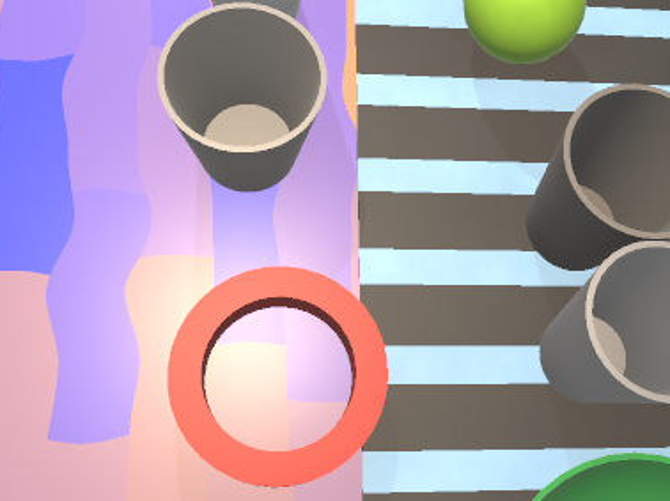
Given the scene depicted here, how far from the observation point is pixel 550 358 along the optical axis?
41.9 cm

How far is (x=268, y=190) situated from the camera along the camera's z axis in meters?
0.461

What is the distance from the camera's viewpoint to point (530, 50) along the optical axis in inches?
17.86

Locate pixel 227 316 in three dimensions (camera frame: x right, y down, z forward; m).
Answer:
(-0.053, 0.033, 0.413)

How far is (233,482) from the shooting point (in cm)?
41.6

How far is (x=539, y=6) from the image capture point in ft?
1.433

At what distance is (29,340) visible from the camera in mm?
429

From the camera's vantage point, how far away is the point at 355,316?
41.8 centimetres

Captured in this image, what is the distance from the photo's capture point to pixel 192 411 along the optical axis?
0.399 m

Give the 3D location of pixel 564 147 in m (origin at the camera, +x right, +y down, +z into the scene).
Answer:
(0.105, -0.047, 0.370)

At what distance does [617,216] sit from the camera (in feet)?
1.512
